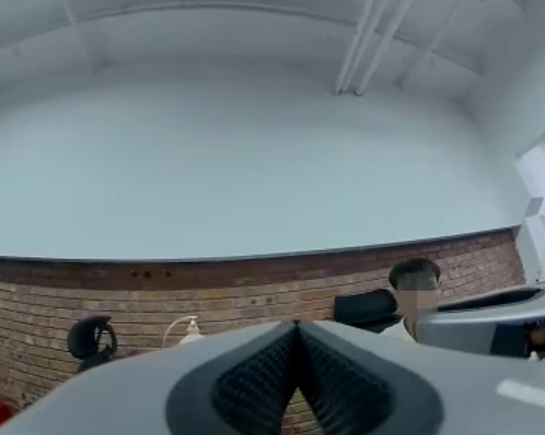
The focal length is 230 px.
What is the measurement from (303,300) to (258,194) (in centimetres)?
64.8

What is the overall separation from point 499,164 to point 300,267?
2588 millimetres

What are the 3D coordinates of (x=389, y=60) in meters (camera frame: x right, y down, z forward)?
(1.129, -1.575, 1.810)

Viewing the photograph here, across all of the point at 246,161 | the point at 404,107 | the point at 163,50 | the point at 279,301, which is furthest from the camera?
the point at 404,107

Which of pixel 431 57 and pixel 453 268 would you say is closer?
pixel 453 268

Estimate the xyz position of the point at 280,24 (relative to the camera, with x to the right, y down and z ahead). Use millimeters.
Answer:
(30, -1563, 1513)

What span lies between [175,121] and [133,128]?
0.290 meters

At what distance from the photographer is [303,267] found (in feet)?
4.253

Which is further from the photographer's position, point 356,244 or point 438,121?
point 438,121

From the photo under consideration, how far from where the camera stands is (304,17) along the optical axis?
144.9 centimetres

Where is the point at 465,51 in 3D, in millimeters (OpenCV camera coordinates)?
(2168, -1924, 1698)

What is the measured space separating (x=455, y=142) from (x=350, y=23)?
154.1cm

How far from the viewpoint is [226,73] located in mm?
1679

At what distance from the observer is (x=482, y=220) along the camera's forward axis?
1.467 metres

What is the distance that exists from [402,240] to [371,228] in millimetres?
236

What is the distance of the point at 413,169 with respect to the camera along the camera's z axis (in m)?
1.557

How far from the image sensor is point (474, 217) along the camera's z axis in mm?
1466

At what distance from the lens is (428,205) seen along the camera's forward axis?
1.439 metres

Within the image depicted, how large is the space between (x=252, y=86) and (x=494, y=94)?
9.012 ft

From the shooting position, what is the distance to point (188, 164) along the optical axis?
131.1 cm

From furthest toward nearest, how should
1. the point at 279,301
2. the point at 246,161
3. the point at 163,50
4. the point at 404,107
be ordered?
the point at 404,107
the point at 163,50
the point at 246,161
the point at 279,301

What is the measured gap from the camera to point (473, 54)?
1.708 metres

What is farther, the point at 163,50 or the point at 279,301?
the point at 163,50
